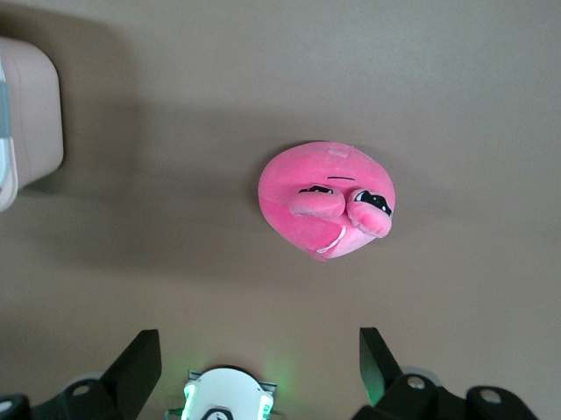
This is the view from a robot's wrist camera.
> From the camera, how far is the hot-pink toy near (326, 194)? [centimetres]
35.8 cm.
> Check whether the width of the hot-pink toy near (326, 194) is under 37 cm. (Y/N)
Y.
